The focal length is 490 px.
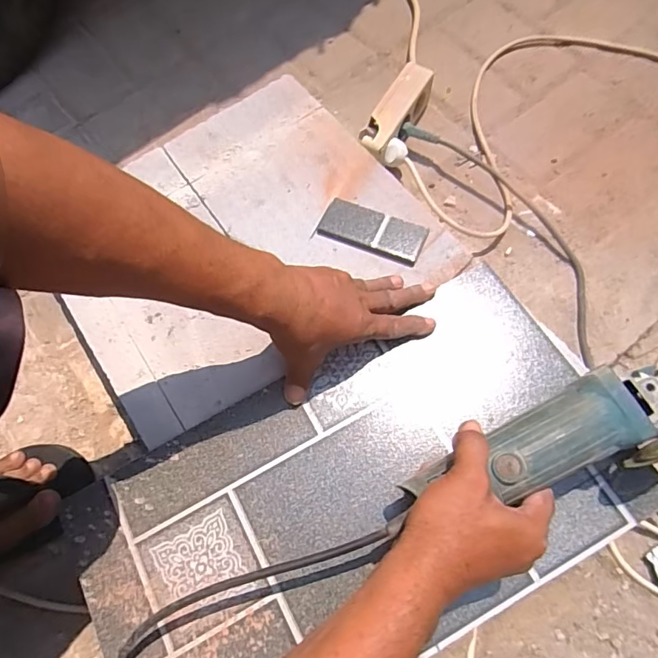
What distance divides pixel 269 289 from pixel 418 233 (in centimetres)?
25.3

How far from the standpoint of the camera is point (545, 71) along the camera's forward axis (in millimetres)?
772

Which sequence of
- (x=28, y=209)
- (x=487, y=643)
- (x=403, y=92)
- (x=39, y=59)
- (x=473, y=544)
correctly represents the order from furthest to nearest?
(x=39, y=59) > (x=403, y=92) > (x=487, y=643) > (x=473, y=544) > (x=28, y=209)

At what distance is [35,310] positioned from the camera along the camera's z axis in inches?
24.94

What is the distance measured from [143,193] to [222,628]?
357 mm

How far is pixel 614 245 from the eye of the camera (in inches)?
25.22

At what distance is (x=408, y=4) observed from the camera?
2.727 ft

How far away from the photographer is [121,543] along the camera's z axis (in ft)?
1.427

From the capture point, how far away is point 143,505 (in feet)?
1.468

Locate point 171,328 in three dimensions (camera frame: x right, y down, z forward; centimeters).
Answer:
(-17.4, 0.0, 52.9)

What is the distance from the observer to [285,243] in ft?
1.855

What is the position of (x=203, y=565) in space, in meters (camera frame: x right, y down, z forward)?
(-0.113, 0.213, 0.425)

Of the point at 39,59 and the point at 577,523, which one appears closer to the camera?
the point at 577,523

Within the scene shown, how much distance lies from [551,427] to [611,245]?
1.203 feet

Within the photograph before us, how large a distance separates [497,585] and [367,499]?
128mm

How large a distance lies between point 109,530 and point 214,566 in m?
0.106

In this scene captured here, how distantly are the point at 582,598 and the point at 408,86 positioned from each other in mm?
653

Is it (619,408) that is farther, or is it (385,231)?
(385,231)

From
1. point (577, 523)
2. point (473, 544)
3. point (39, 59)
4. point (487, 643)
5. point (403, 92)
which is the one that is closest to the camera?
point (473, 544)

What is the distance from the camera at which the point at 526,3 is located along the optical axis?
0.840 metres

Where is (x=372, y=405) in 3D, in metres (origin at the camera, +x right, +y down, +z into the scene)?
(0.042, 0.076, 0.477)

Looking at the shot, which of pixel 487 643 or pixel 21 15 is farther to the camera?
pixel 21 15

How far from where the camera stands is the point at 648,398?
0.390m
